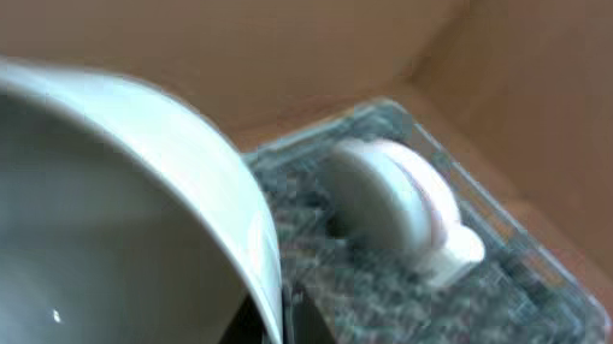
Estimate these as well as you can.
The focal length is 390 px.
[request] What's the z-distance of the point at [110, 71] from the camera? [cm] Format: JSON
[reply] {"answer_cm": 43}
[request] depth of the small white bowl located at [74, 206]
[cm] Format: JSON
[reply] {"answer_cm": 12}
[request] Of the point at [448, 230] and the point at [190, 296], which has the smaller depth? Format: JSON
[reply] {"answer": "point at [190, 296]"}
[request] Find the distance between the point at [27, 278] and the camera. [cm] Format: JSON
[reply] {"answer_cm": 12}
